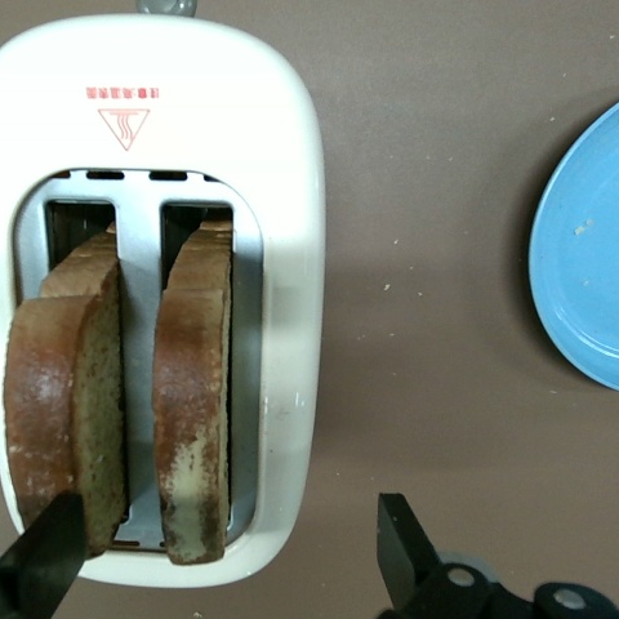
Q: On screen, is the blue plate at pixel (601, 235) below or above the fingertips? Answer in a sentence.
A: In the picture, the blue plate at pixel (601, 235) is above the fingertips.
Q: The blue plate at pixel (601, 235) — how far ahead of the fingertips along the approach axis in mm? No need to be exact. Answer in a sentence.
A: In the pointing direction, the distance still to close between the jaws and the blue plate is 156 millimeters.
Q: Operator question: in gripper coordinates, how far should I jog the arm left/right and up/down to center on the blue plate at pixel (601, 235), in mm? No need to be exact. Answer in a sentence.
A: To line the gripper up with the blue plate at pixel (601, 235) in its own frame, it should move 222 millimeters to the right and 99 millimeters up.
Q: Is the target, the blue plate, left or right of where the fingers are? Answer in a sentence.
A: Aligning the TCP with the blue plate requires a shift to the right.
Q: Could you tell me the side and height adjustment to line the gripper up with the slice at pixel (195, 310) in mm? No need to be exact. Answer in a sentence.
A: For the TCP to aim directly at the slice at pixel (195, 310), the required in-plane correction is 9 millimeters to the left and 66 millimeters up.
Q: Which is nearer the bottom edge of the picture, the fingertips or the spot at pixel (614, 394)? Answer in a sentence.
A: The fingertips are nearer the bottom of the picture than the spot at pixel (614, 394).
